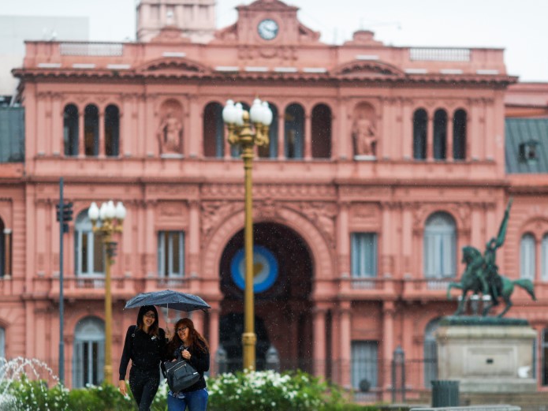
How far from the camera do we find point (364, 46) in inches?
3013

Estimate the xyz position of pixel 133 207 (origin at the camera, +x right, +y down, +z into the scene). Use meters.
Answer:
(-5.85, 0.10, 75.21)

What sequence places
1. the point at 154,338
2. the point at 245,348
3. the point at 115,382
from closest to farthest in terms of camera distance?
the point at 154,338 → the point at 245,348 → the point at 115,382

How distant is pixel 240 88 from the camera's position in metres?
75.6

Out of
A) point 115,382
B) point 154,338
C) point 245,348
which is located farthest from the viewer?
point 115,382

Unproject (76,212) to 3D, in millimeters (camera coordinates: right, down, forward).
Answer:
(-8187, 295, 74946)

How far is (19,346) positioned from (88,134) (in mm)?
9387

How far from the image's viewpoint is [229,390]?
41775mm

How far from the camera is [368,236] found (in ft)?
252

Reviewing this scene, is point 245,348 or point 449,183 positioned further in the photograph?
point 449,183

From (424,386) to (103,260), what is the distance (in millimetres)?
14327

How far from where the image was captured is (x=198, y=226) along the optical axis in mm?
75293

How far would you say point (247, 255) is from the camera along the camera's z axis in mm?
43247

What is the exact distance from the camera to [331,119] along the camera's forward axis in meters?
76.6

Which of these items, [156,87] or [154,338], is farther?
[156,87]

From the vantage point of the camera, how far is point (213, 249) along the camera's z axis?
247 feet

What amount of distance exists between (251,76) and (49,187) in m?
9.55

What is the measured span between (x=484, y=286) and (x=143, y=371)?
2944cm

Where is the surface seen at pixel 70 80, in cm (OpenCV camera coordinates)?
(-843, -520, 7482)

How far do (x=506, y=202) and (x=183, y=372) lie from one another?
2003 inches

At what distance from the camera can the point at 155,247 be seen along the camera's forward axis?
75156 millimetres

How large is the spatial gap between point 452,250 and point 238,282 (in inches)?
368

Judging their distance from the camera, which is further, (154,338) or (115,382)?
(115,382)
